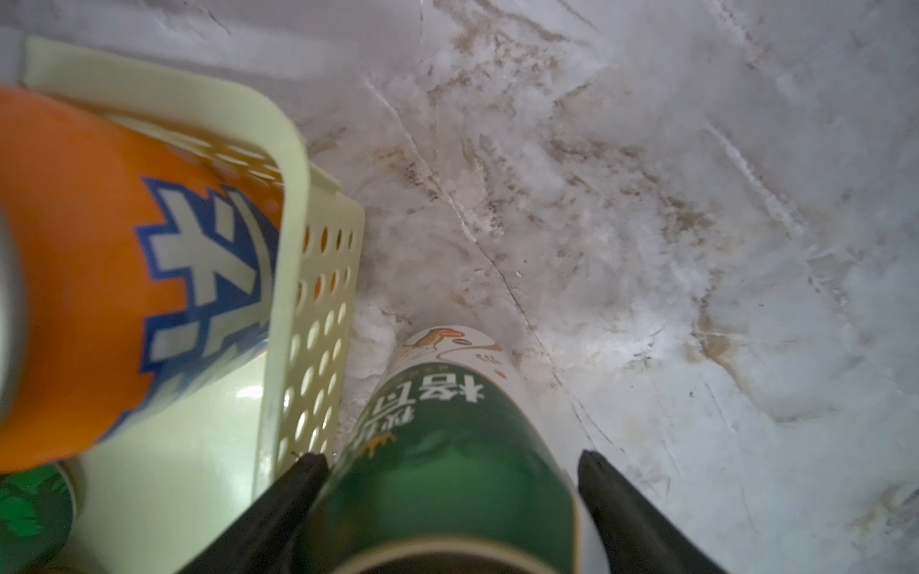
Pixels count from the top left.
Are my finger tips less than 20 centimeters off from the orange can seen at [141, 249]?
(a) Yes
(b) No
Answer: (a) Yes
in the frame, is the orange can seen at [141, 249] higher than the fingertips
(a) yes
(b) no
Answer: (a) yes
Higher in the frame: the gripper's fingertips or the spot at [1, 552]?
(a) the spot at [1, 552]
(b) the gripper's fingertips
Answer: (b) the gripper's fingertips
